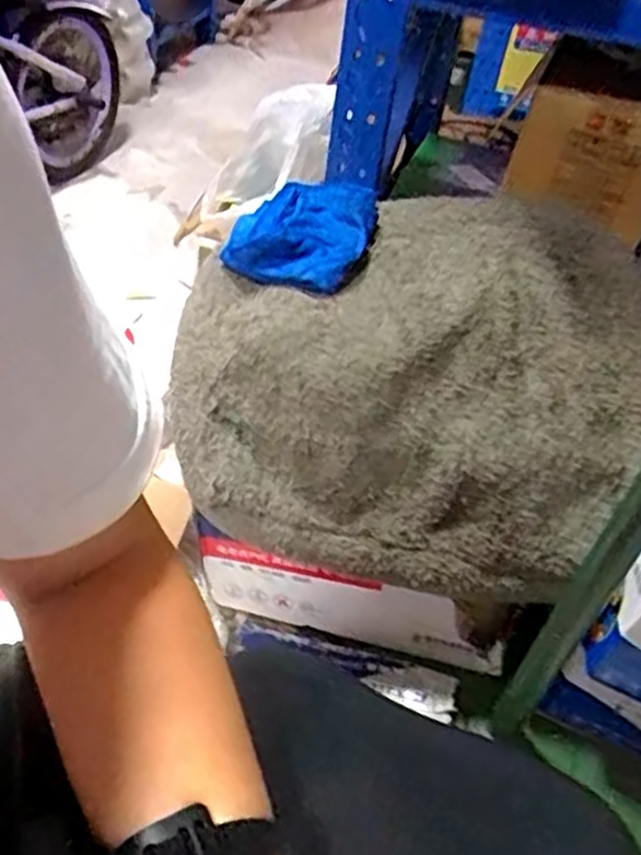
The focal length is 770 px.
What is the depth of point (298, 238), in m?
0.936
